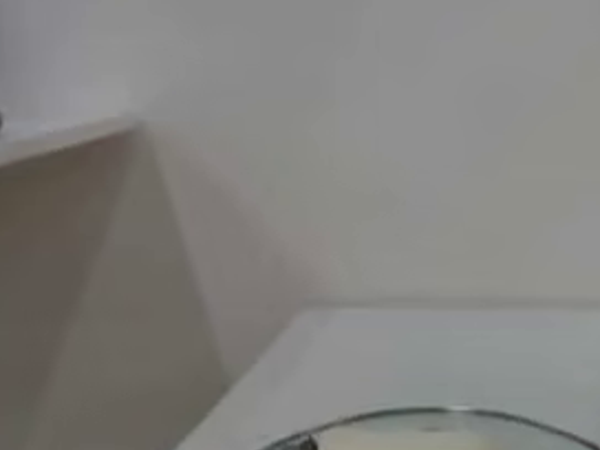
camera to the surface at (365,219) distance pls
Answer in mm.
roughly 701 millimeters

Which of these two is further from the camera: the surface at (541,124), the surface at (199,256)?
the surface at (199,256)

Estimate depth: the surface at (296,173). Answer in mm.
roughly 714 millimeters

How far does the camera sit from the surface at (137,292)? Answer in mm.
roughly 811 millimeters

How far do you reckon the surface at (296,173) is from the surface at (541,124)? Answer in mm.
roughly 234 millimeters

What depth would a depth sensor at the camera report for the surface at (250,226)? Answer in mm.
roughly 745 millimeters

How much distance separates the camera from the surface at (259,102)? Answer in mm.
roughly 710 millimeters

